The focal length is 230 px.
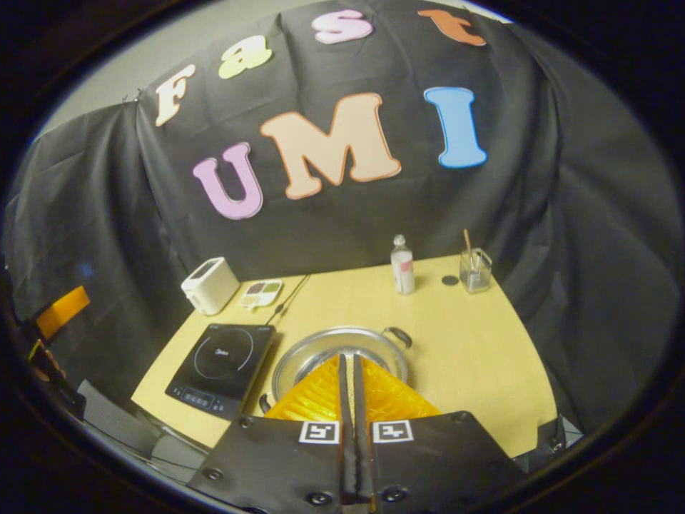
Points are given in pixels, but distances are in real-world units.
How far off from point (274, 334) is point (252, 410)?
253 millimetres

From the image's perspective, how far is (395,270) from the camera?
635 mm

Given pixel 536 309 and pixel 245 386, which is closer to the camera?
pixel 245 386

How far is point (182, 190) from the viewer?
72.0 cm

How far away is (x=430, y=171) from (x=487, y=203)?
0.238 m

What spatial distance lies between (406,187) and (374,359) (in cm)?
55.9

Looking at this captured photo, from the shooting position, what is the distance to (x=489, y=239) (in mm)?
715

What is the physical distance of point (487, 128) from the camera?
503 millimetres

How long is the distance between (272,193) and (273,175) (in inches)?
2.86

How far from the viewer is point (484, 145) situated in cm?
54.0

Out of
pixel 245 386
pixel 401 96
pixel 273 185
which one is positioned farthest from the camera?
pixel 273 185

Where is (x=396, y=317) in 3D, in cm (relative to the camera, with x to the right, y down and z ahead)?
(14.6, 18.5, 58.8)

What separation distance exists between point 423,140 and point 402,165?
0.379 ft

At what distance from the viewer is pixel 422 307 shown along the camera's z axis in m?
0.596

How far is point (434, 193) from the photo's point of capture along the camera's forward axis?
2.168ft

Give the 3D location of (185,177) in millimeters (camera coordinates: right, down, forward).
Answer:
(-615, -357, 688)

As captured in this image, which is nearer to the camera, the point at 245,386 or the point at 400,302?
the point at 245,386

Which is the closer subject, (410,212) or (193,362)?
(193,362)

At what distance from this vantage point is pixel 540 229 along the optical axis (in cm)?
63.8

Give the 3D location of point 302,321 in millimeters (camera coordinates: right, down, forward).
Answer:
(-120, 220, 658)

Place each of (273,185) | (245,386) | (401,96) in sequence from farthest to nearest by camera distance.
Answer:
1. (273,185)
2. (401,96)
3. (245,386)

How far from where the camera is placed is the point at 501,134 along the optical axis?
1.646 feet

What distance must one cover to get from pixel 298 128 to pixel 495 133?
626 millimetres
